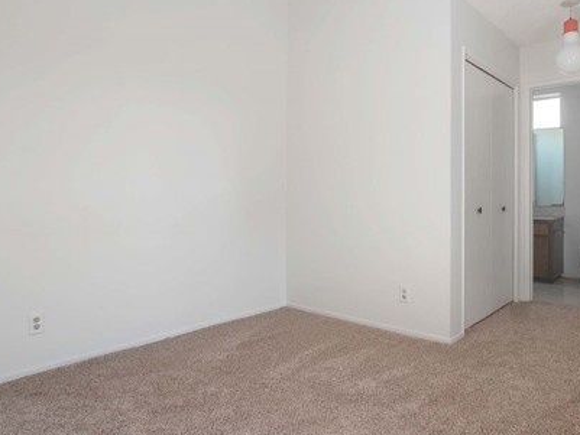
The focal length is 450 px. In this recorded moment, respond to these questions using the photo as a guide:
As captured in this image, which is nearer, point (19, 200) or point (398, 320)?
point (19, 200)

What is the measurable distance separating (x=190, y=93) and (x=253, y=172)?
2.65 ft

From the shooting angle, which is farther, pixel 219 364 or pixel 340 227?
pixel 340 227

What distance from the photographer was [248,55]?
355 centimetres

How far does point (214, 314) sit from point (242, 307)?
0.85ft

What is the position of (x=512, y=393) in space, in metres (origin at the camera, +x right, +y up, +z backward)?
(1.11, -0.88, -2.17)

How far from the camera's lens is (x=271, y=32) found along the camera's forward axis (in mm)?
3724

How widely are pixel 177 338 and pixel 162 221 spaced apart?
0.80 meters

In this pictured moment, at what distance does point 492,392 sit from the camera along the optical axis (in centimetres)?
219

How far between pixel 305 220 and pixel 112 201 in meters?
1.55

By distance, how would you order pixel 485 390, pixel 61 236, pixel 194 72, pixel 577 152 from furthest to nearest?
1. pixel 577 152
2. pixel 194 72
3. pixel 61 236
4. pixel 485 390

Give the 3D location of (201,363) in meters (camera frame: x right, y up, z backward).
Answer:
(-0.50, -0.85, -2.71)

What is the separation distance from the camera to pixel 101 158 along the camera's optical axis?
9.19 ft

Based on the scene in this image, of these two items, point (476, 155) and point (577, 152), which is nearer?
point (476, 155)

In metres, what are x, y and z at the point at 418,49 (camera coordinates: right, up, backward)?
(0.90, 1.17, -3.00)

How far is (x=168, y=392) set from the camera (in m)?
2.34

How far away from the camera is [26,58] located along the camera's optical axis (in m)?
2.50

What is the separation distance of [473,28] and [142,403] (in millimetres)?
3219

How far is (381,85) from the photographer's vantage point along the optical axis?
3233mm

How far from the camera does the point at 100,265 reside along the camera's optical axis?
2.84m

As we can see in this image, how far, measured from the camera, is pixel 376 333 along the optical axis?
3.20 metres

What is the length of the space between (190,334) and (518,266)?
9.78 ft

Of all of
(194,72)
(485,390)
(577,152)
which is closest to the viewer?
(485,390)
